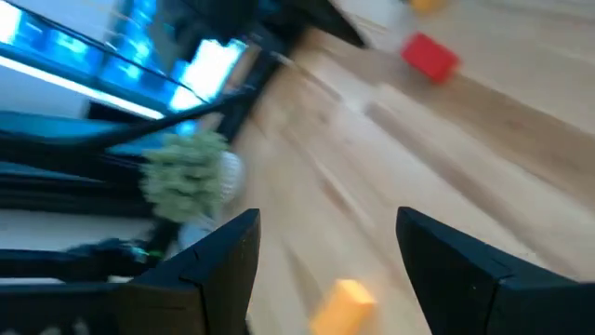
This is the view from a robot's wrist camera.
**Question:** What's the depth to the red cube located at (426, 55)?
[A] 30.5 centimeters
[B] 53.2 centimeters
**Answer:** A

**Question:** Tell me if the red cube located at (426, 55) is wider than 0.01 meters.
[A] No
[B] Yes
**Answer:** B

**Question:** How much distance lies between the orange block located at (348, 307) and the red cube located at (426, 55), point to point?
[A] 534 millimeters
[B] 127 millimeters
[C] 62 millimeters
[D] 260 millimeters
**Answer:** D

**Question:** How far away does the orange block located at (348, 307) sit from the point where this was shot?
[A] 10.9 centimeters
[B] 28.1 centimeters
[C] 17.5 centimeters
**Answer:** B

